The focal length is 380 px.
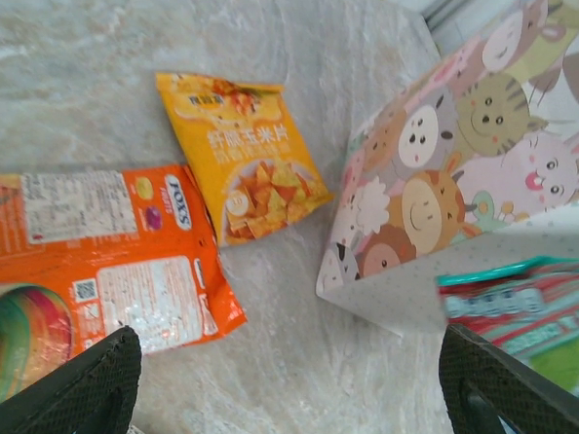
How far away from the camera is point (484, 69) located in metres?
0.239

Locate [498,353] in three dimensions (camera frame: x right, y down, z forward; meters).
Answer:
(0.041, 0.027, 0.075)

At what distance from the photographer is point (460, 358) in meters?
0.085

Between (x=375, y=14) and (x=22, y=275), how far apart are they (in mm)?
586

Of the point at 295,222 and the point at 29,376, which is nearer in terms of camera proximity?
the point at 29,376

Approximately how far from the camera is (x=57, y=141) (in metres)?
0.265

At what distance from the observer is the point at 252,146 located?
33.5 centimetres

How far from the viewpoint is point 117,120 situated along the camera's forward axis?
295 millimetres

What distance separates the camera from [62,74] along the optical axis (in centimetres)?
28.3

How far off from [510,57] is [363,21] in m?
0.387

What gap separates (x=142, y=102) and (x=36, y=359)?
0.205 metres

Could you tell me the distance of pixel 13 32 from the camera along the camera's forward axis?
27.4 cm

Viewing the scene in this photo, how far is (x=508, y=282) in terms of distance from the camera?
0.198m

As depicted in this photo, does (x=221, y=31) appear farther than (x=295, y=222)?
Yes

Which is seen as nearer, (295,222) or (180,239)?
(180,239)

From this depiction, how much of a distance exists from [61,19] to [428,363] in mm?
454

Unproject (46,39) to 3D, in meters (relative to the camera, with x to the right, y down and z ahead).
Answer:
(-0.186, -0.136, 0.285)
